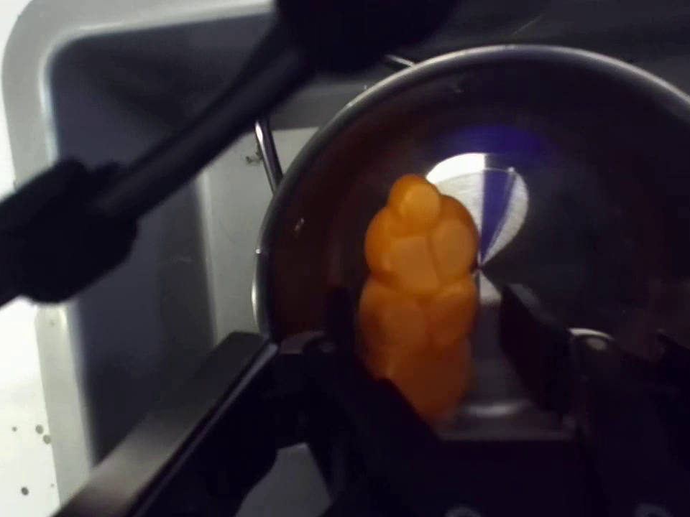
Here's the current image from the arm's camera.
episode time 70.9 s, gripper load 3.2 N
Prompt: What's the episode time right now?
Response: The episode time is 70.9 s.

Prompt: What's the camera's distance to pixel (445, 283) (millimetres)?
Response: Looks like 147 mm.

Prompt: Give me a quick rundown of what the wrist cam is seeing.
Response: The camera looks down into a round, shiny container with a lumpy orange object in it, set in or over a grey basin. Dark gripper parts cover much of the bottom of the frame, and another dark bar crosses the upper left. The lighting is dim and part of the view is blurry.

Prompt: What is the depth value of pixel (507, 329) (millimetres)?
Response: Around 167 mm.

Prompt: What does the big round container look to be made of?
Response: Shiny metal, probably stainless steel.

Prompt: From this vantage point, how far off is the grey sink located at (121, 360) (millimetres)?
Response: The depth is 174 mm.

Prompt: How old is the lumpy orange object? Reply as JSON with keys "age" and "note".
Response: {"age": null, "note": "can't tell an object's age from the photo"}

